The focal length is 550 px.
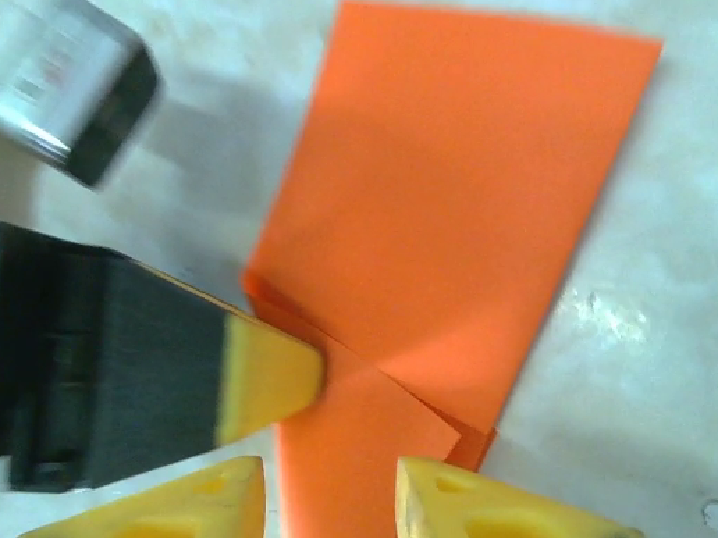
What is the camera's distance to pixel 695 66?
5.13 inches

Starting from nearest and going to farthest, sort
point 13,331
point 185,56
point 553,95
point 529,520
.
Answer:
point 529,520
point 13,331
point 553,95
point 185,56

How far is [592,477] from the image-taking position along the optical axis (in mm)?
132

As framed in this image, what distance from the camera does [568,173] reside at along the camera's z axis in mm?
142

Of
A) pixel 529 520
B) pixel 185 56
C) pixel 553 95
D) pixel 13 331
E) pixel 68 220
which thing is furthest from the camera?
pixel 68 220

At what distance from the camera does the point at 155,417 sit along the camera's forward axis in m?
0.135

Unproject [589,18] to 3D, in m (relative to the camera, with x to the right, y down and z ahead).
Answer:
(0.059, -0.064, 0.143)

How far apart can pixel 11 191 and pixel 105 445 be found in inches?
2.99

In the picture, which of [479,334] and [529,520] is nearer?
[529,520]

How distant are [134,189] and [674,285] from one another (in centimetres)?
20.1

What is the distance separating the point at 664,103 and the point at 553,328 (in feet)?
0.195

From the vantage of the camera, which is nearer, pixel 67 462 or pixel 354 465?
pixel 67 462

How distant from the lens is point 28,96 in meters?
0.134

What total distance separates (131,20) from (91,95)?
132 millimetres

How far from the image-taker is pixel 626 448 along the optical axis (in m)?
0.129

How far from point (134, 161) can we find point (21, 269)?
0.407 feet

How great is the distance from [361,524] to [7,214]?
13.3cm

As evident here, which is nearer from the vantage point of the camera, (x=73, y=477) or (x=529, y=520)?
(x=529, y=520)

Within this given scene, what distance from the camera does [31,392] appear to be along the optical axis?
5.15 inches

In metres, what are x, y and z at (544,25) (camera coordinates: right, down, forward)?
(0.049, -0.065, 0.148)

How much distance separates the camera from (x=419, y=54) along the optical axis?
0.546ft

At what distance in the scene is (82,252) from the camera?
0.451 feet

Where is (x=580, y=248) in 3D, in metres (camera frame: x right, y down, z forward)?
(0.055, -0.005, 0.139)
